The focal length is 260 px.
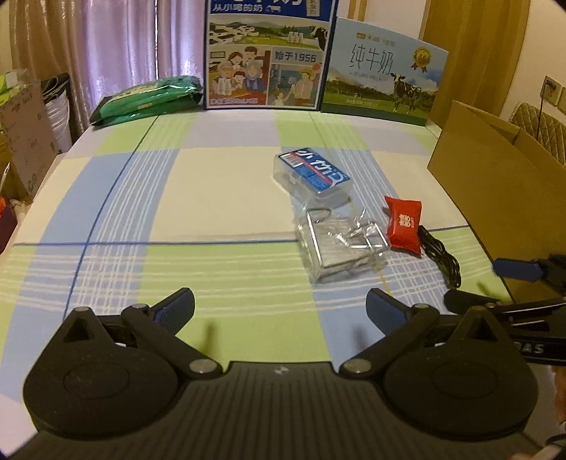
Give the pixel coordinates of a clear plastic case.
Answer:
(311, 173)

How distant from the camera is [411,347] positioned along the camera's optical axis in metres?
0.069

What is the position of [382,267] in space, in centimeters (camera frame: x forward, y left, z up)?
(23.8, -9.7, -3.9)

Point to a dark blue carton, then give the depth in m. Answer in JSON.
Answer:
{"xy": [269, 53], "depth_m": 0.386}

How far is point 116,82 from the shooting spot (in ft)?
3.467

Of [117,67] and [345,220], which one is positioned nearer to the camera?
[345,220]

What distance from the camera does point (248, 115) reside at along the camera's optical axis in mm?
436

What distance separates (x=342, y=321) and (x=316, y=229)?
0.079m

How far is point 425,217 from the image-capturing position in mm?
297

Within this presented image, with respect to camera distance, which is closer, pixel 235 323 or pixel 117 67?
pixel 235 323

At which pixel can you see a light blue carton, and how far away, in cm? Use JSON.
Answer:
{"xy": [382, 74], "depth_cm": 43.2}

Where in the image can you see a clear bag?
(340, 241)

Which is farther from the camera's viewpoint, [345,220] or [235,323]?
[345,220]

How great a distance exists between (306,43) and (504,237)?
42.8 cm

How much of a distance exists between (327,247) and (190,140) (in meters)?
0.269

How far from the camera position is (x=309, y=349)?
0.177 m

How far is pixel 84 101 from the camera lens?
100.4 centimetres

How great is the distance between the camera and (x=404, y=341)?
2.74 inches

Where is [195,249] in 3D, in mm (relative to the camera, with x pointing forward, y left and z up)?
(230, 78, -21)

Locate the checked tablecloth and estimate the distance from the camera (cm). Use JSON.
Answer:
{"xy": [219, 184], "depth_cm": 29.7}

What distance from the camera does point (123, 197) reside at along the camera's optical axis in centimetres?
26.5

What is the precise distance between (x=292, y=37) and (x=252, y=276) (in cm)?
39.8
